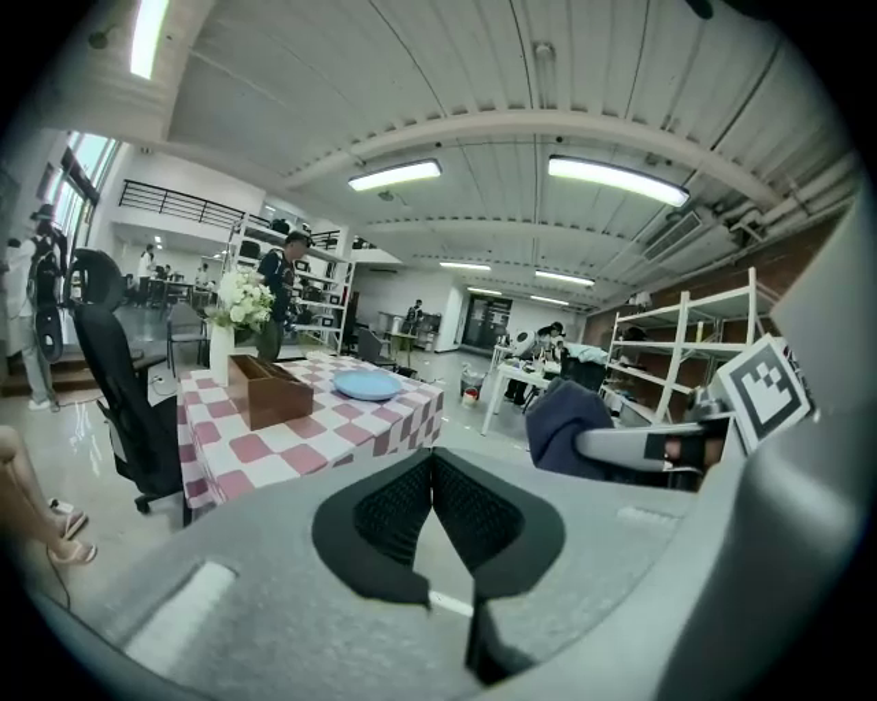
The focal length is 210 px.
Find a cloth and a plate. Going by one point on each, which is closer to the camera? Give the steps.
Cloth: pixel (570, 410), depth: about 16.3 cm
Plate: pixel (373, 385), depth: about 76.1 cm
Compare the depths: 16.3 < 76.1
Closer: cloth
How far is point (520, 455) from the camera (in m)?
1.858
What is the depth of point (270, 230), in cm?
203.6
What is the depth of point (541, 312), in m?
5.387
